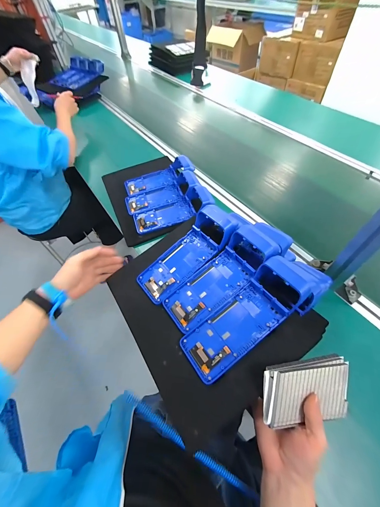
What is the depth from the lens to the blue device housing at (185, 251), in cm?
45.7
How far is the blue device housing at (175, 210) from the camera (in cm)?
61.0
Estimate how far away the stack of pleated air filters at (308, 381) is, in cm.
29.4
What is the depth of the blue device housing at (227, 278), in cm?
41.1
